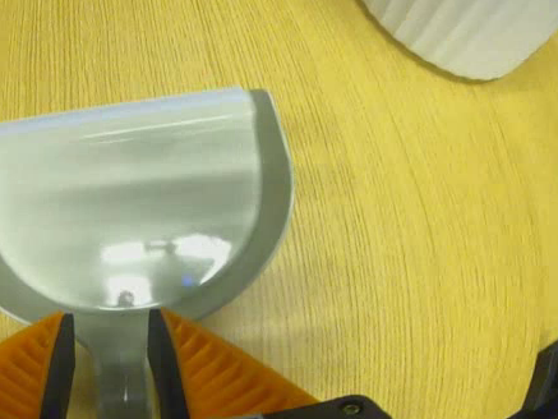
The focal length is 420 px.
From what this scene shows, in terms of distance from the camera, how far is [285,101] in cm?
24.0

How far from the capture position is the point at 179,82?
227 mm

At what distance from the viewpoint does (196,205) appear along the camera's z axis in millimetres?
208

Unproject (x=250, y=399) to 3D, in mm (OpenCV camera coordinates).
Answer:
(-2, 60, 104)

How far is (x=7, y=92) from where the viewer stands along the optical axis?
0.199 metres

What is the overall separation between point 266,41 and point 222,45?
30mm

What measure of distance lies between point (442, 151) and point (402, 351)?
0.138m

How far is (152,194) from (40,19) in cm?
16.8

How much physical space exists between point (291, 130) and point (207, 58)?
7.4 centimetres

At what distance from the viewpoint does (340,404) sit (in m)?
0.095

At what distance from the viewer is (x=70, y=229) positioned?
7.43 inches

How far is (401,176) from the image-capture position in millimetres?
245

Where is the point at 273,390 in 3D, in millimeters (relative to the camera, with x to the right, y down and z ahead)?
(4, 59, 110)

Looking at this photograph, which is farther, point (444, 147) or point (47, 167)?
point (444, 147)

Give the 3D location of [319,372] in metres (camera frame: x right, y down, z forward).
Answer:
(0.031, 0.098, 0.208)

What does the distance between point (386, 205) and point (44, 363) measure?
19.5cm

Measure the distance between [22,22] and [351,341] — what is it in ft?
1.032

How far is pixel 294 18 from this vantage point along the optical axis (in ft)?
0.854

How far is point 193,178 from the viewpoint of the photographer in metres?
0.209
